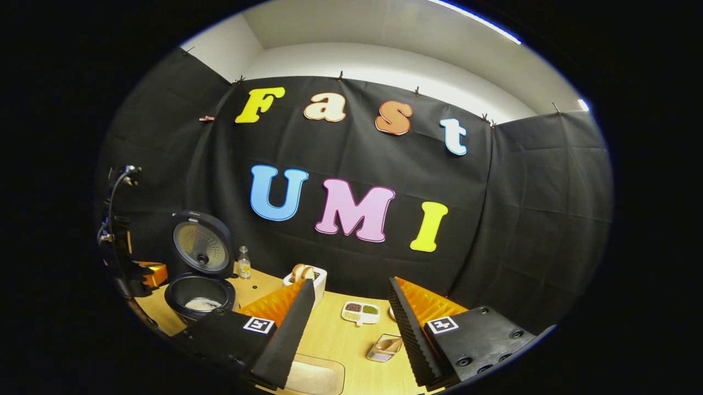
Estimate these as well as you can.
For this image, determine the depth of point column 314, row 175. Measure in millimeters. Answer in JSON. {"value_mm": 869}
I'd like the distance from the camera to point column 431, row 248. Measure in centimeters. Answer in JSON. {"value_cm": 90.8}
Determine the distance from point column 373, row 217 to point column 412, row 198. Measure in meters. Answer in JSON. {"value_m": 0.236}
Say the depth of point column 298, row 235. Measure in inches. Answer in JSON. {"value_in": 34.1}
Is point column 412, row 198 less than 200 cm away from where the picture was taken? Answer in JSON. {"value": true}
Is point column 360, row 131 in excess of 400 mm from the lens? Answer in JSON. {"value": true}
